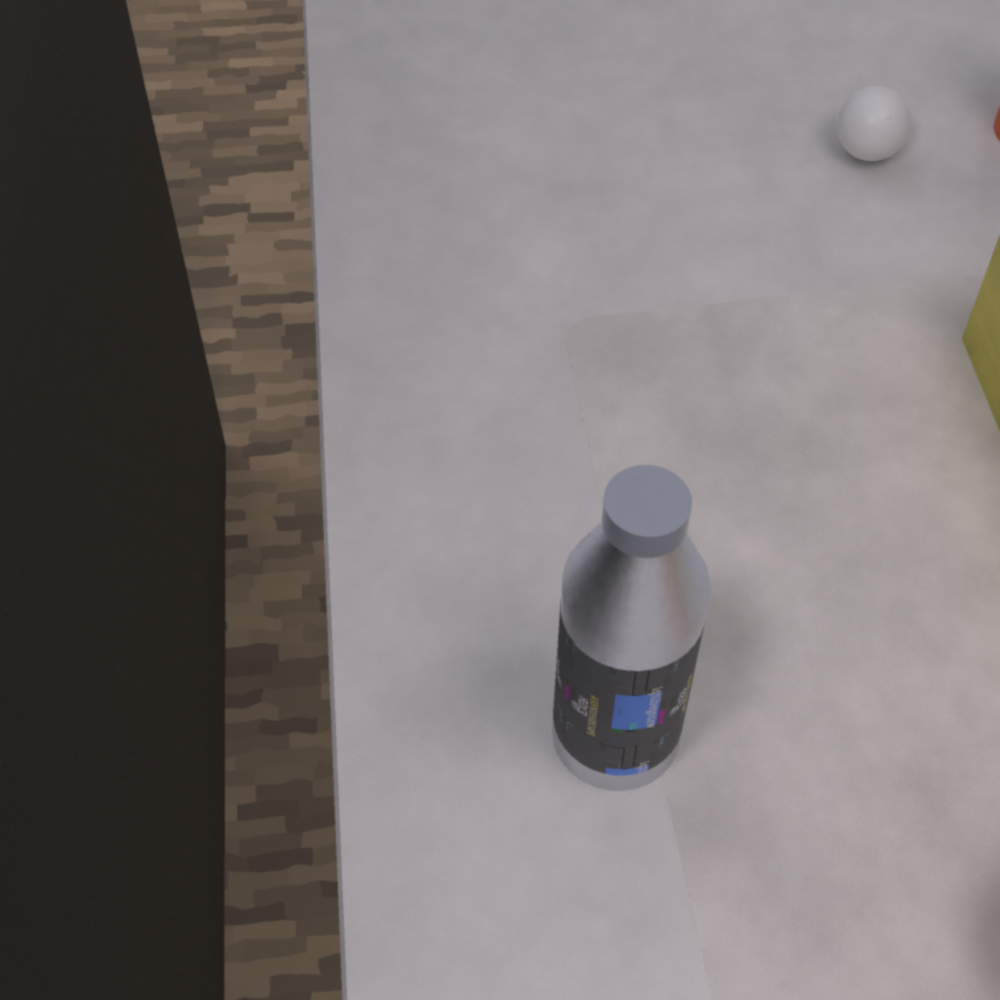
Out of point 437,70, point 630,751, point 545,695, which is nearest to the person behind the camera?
point 630,751

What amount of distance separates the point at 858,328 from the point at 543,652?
0.251 metres

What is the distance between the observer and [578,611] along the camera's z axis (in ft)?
1.881

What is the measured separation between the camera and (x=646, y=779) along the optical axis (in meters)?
0.663

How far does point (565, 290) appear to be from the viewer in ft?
2.720

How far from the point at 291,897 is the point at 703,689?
0.740 meters

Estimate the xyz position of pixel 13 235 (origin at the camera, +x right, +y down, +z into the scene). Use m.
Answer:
(-0.232, -0.126, 0.760)

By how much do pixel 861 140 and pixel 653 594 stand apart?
40.6cm

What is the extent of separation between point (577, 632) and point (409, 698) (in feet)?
0.440

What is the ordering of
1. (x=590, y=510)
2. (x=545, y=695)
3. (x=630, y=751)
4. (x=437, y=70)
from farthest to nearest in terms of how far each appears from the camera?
(x=437, y=70) > (x=590, y=510) > (x=545, y=695) > (x=630, y=751)

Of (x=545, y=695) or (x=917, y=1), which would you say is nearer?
(x=545, y=695)

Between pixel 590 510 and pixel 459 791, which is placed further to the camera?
pixel 590 510

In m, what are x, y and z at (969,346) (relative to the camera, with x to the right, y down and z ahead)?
(0.236, -0.077, 0.802)

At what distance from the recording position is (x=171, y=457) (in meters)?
1.225

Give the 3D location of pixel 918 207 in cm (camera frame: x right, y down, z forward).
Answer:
(22.7, -15.8, 86.5)

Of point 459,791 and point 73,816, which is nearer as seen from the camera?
point 459,791

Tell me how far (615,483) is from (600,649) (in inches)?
2.66

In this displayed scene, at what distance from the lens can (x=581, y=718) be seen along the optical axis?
2.056ft

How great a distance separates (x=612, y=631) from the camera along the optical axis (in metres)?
0.567

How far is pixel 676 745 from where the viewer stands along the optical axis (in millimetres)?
663

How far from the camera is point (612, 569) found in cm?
55.5

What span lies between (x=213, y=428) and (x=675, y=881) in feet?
3.161

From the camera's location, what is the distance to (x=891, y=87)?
92.2 cm
